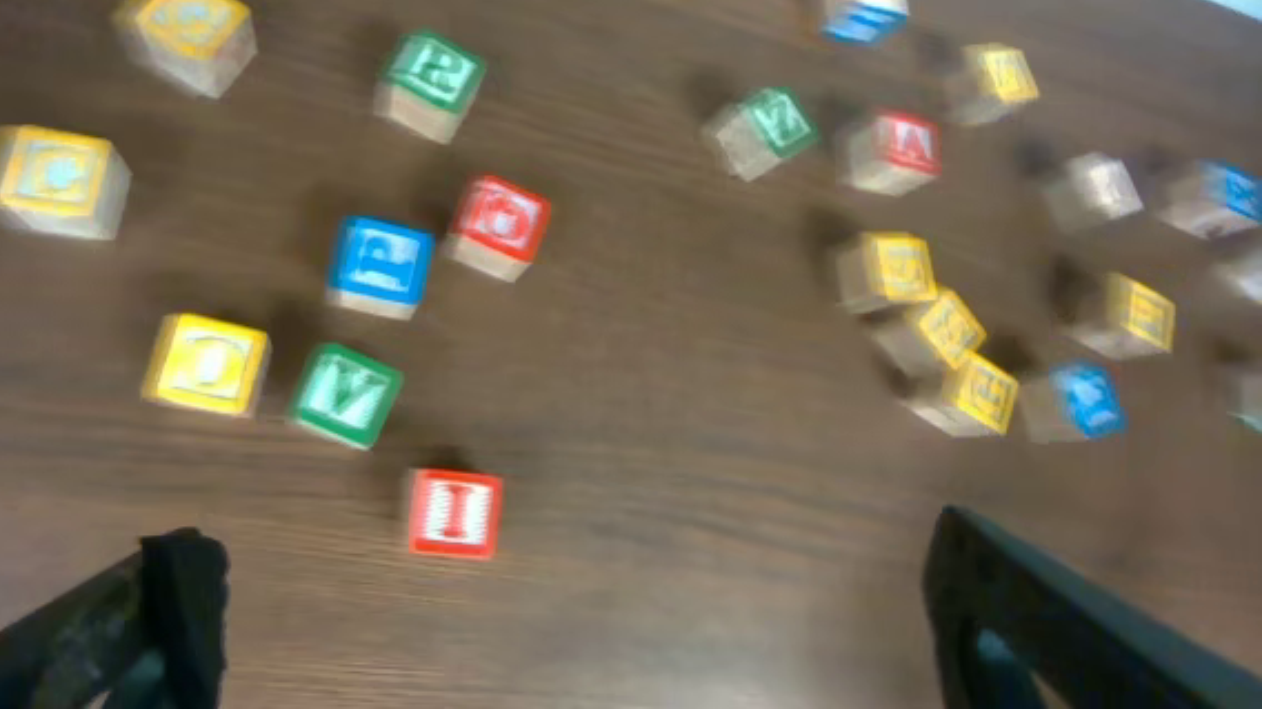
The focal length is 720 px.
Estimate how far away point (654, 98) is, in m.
0.371
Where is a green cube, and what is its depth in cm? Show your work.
Pixel: (352, 385)
Opposite edges: (302, 377), (388, 414)
Span in pixels = sqrt((388 - 302)**2 + (414 - 377)**2) = 94 px
True span ~ 3.4 cm
Distance = focal length * true span / span in pixels = 720 * 3.4 / 94 = 26.0 cm
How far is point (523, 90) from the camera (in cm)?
35.1
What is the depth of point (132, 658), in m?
0.077
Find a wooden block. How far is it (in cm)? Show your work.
Pixel: (494, 241)
Opposite edges: (481, 270), (516, 186)
Span in pixels = sqrt((516 - 481)**2 + (270 - 186)**2) = 91 px
True span ~ 3.9 cm
Distance = focal length * true span / span in pixels = 720 * 3.9 / 91 = 30.9 cm
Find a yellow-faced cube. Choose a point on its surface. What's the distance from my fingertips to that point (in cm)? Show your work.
Where the fingertips would meet: pixel (544, 565), depth ~ 9.5 cm
Yellow-faced cube: pixel (885, 263), depth ~ 35.0 cm
Forward = object depth - fingertip depth = 35.0 - 9.5 = 25.5 cm
Right of the fingertips ~ 16.3 cm
Down from the fingertips ~ -5.6 cm
Total distance = sqrt(forward**2 + right**2 + down**2) = sqrt(25.5**2 + 16.3**2 + (-5.6)**2) = 30.8 cm
